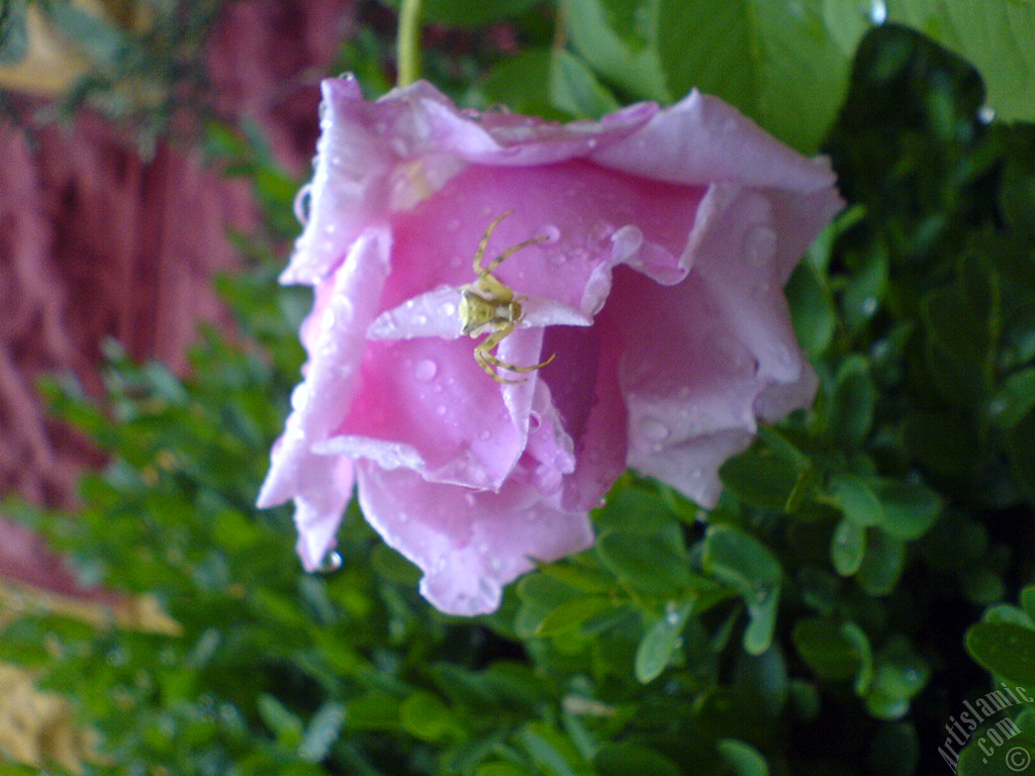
Camera distance of the rose petal at (328, 364), in meters? Just the number. 0.131
Distance from camera to the yellow crab spider at (493, 307): does it exceed 0.073 m? Reply YES or NO. YES
Pixel (693, 296) or pixel (1020, 255), farther from camera? pixel (1020, 255)
Need to know if the pink rose at (582, 298) is further from the camera than pixel (850, 7). Reply YES or NO. NO
Find the distance between pixel (787, 231) and the camera. In meters, please. Just the number. 0.143
